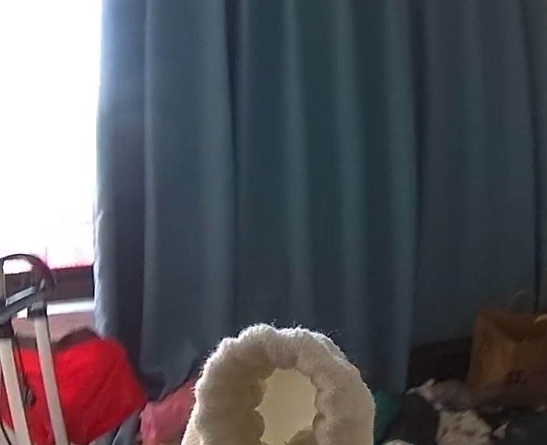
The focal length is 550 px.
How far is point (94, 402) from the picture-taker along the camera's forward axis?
1177 mm

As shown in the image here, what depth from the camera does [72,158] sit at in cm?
158.8

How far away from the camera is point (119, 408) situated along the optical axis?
120.1 cm

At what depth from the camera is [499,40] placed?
1.726m

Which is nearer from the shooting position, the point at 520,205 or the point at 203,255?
the point at 203,255

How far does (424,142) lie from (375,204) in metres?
0.266

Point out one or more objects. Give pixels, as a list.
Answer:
- cream sweater (284, 423)

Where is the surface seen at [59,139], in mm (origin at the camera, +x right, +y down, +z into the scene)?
(-648, -269, 1581)

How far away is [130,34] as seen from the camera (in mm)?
1447

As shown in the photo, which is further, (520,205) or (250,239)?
(520,205)

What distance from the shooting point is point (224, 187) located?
1.490 m

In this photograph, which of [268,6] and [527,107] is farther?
[527,107]

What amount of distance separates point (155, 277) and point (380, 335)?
70.4 cm

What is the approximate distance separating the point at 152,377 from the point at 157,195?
1.598 feet

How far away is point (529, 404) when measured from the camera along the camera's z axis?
4.821 feet

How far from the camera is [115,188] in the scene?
4.706ft

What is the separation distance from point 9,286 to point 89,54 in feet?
2.725

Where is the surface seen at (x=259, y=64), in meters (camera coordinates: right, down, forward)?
(-0.039, -0.457, 1.532)
